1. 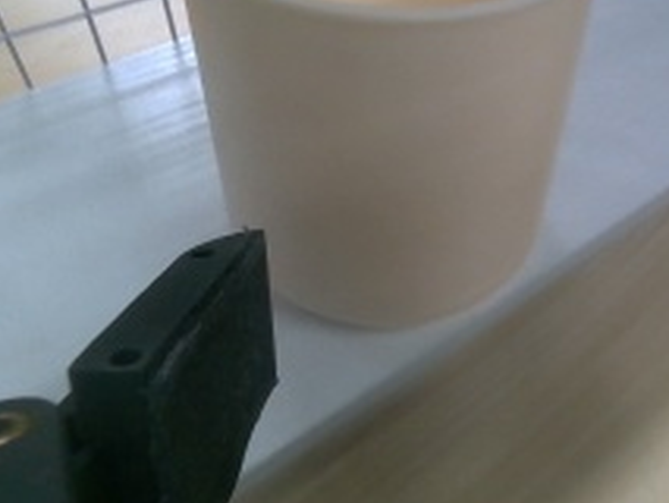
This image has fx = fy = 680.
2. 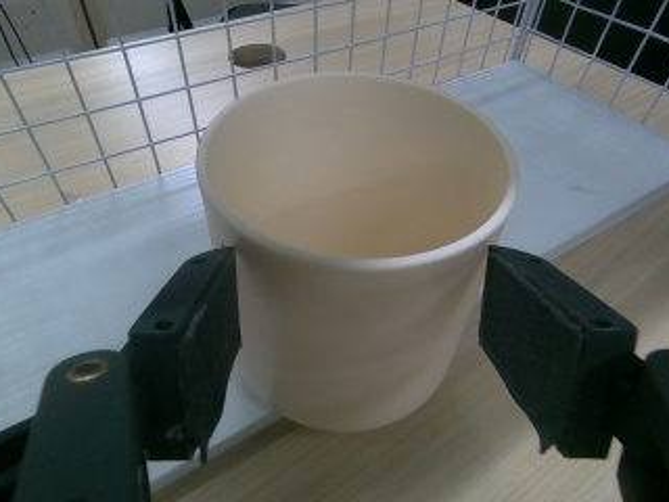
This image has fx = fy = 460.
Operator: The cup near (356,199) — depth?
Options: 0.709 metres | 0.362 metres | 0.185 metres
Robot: 0.185 metres
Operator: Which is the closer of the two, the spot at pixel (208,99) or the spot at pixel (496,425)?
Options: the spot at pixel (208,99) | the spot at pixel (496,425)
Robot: the spot at pixel (496,425)
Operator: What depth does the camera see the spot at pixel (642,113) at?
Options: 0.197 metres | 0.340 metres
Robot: 0.340 metres
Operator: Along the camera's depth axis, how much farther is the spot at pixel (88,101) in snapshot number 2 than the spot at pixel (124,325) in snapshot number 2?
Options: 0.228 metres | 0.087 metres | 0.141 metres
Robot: 0.141 metres
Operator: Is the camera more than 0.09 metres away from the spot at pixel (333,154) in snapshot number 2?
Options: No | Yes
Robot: Yes
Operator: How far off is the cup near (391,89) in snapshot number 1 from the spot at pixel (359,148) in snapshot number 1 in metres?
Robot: 0.015 metres
